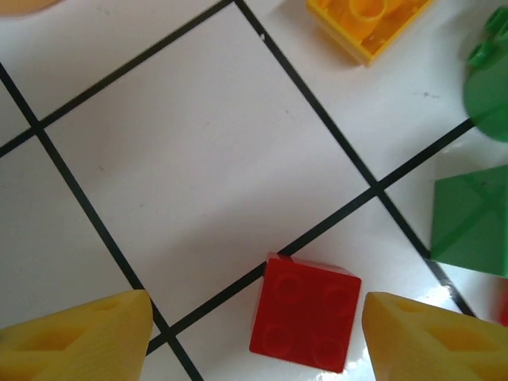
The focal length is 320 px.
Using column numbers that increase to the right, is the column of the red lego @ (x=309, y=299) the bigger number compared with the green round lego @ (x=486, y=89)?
no
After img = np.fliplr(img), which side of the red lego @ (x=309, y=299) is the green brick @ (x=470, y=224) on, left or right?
left
